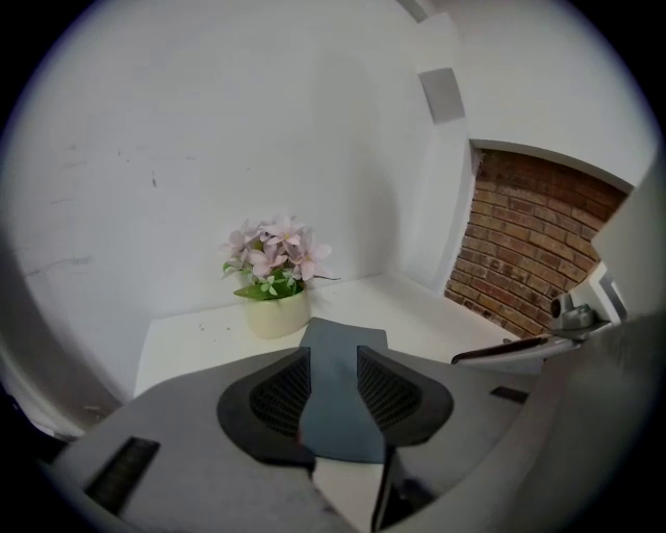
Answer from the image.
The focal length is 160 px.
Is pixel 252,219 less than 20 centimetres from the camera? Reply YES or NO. NO
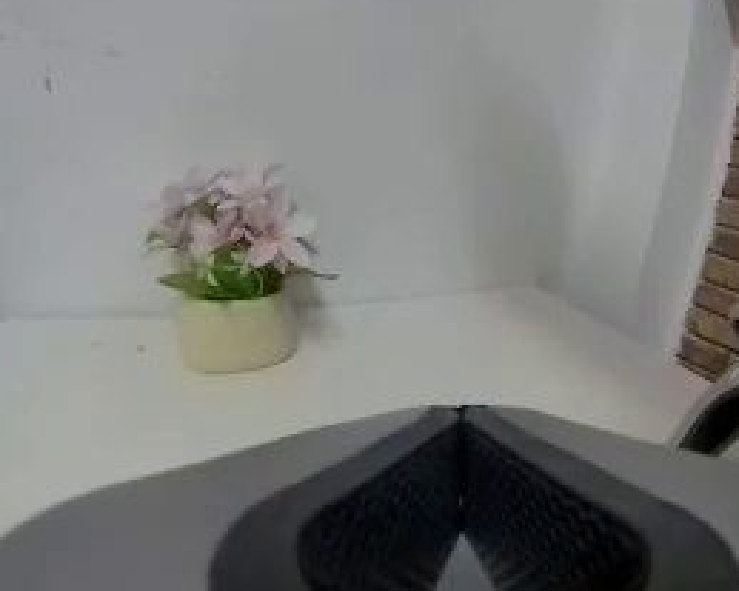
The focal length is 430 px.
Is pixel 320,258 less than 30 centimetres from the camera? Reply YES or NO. NO
